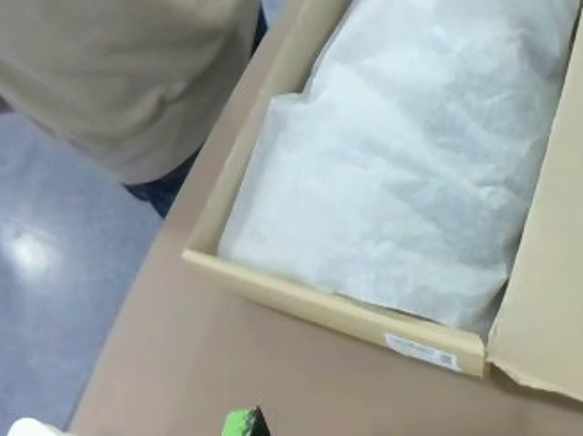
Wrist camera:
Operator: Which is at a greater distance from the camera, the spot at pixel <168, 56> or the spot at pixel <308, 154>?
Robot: the spot at pixel <168, 56>
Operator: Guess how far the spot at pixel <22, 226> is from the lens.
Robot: 1.818 meters
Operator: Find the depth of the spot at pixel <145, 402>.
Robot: 0.541 meters
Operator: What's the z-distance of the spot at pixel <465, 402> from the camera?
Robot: 0.469 meters
